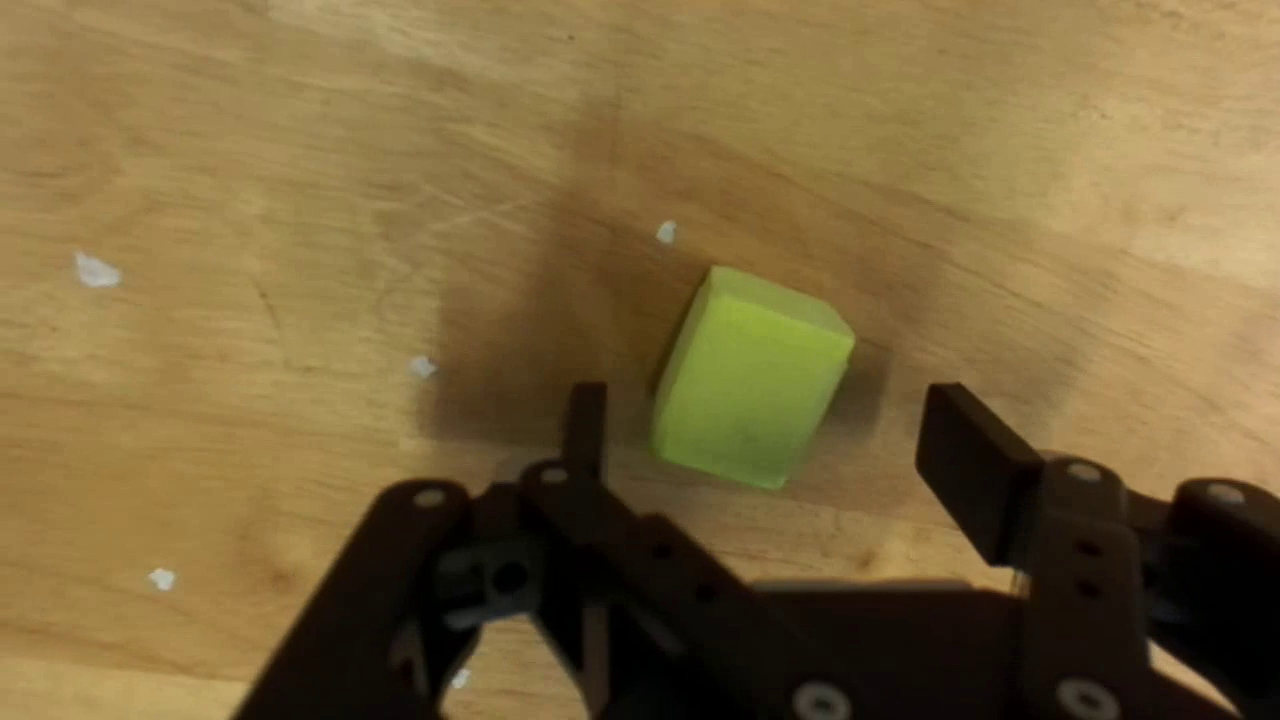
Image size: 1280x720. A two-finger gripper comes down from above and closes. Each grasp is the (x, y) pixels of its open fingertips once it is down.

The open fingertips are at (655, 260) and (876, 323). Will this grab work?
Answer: Yes

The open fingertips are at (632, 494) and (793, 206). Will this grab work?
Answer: Yes

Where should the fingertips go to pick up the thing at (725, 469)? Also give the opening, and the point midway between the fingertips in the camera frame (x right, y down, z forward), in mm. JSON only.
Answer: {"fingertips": [[619, 333], [845, 403]], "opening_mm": 54, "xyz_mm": [20, 1, 159]}

